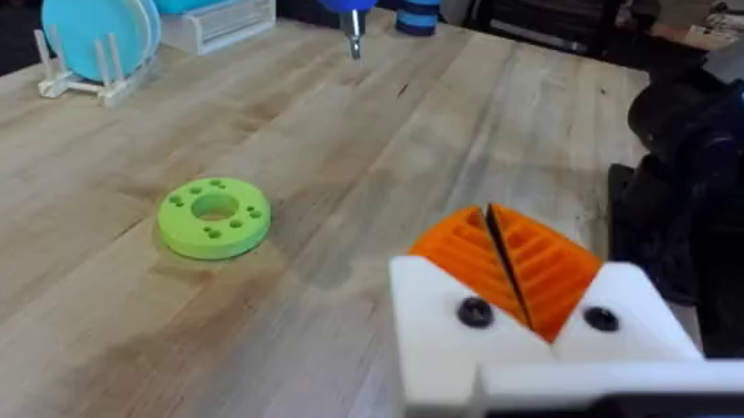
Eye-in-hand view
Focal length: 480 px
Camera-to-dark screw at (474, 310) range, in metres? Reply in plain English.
The dark screw at (474, 310) sits about 0.119 m away.
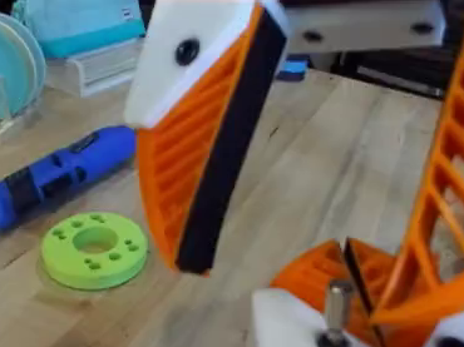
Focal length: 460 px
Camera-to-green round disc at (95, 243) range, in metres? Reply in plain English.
The green round disc at (95, 243) sits about 0.416 m away.
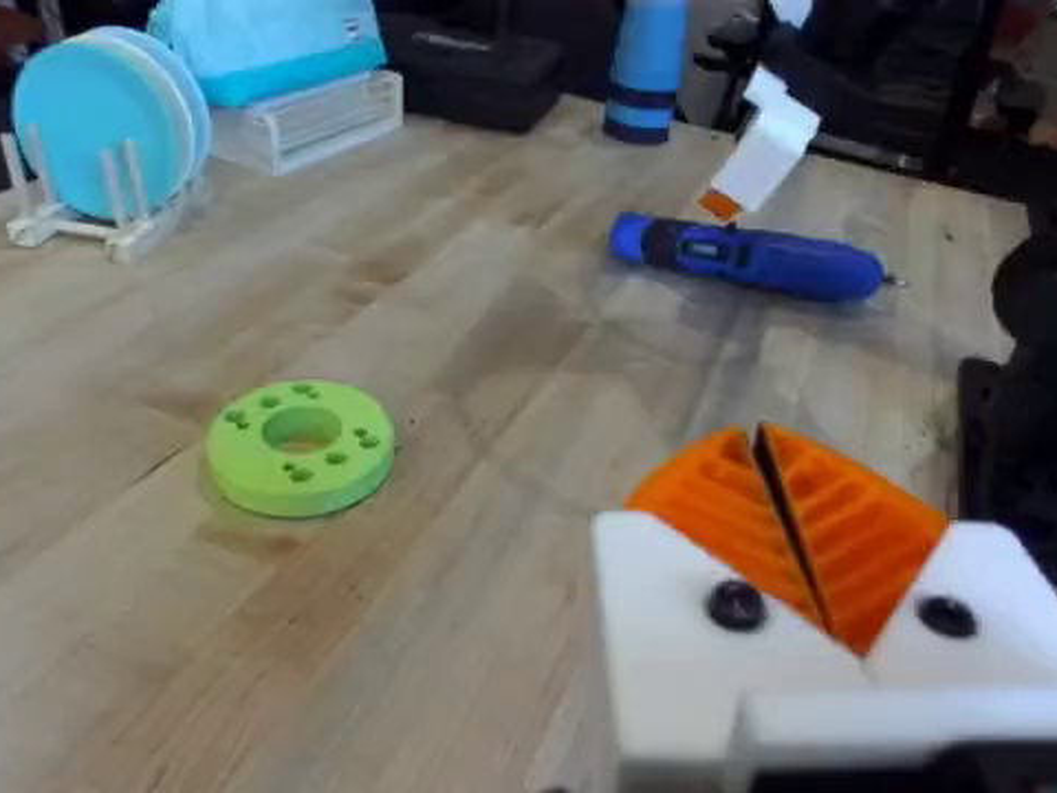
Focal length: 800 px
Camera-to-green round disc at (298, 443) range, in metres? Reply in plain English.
The green round disc at (298, 443) sits about 0.410 m away.
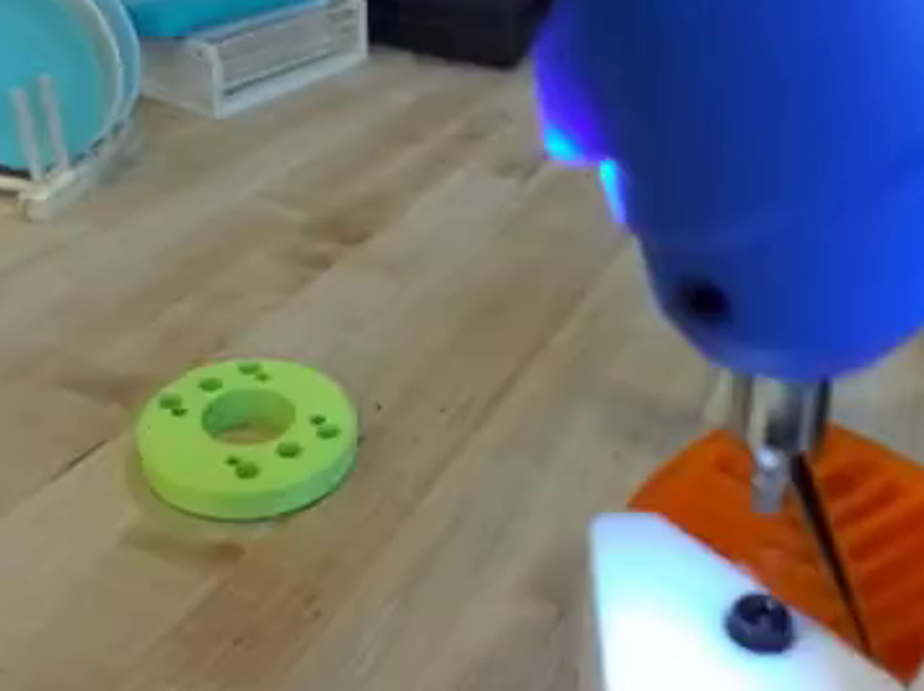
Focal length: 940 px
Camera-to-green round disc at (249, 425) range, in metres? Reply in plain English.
The green round disc at (249, 425) sits about 0.414 m away.
